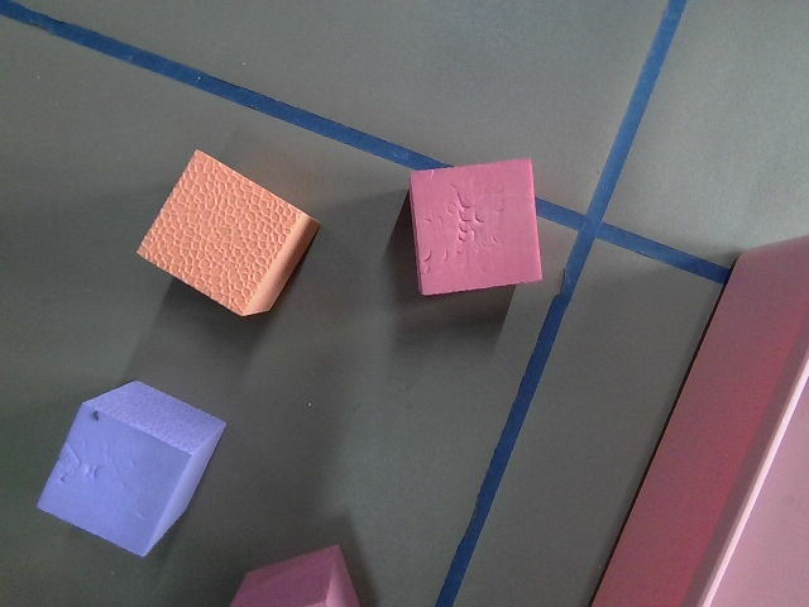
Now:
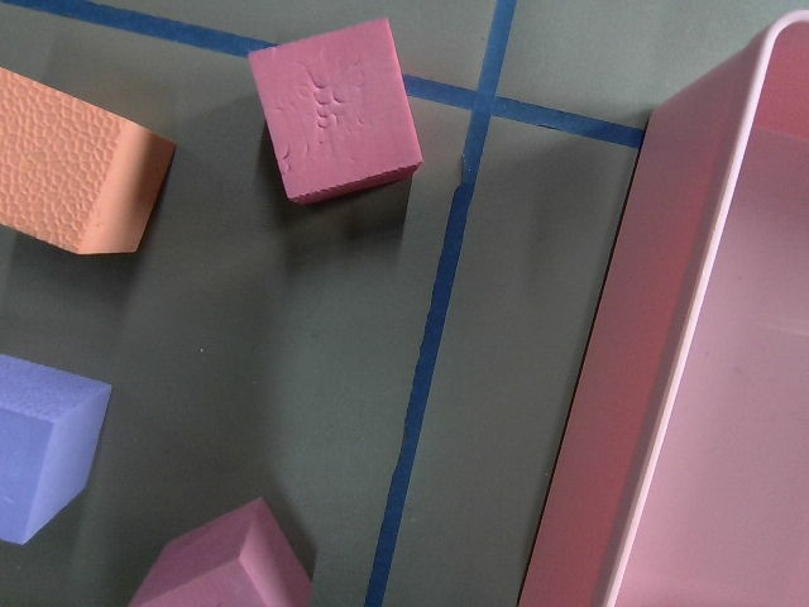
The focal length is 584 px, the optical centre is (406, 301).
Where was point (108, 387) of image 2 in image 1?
[223, 425]
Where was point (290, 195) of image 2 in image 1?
[424, 292]
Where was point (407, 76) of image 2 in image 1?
hidden
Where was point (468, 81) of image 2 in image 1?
[579, 206]
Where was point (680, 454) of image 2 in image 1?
[726, 568]
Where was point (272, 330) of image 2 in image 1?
[373, 396]
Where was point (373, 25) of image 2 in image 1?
[519, 163]
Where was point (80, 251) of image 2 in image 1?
[243, 313]
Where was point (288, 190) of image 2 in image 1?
[424, 288]
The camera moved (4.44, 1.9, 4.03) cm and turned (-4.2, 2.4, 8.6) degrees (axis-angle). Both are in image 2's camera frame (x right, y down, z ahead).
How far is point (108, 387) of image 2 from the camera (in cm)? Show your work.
Same point in image 1: (223, 425)
Lens distortion: small
Without the rotation = (223, 425) rotated by (4.2, -2.4, -8.6) degrees = (216, 410)
Disparity in x = 216 - 108 = 108 px
Pixels from centre = 216 - 406 = -190 px
Depth = (focal length * move right - pixels from centre * move ahead) / disparity = (584 * 4.44 - (-190) * 4.03) / 108 = (2592.96 - (-765.7)) / 108 = 3358.66 / 108 = 31.1 cm
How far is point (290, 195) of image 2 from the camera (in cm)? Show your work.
Same point in image 1: (424, 292)
Lens distortion: small
Without the rotation = (424, 292) rotated by (4.2, -2.4, -8.6) degrees = (395, 248)
Disparity in x = 395 - 290 = 105 px
Pixels from centre = 395 - 406 = -11 px
Depth = (focal length * move right - pixels from centre * move ahead) / disparity = (584 * 4.44 - (-11) * 4.03) / 105 = (2592.96 - (-44.33)) / 105 = 2637.29 / 105 = 25.1 cm
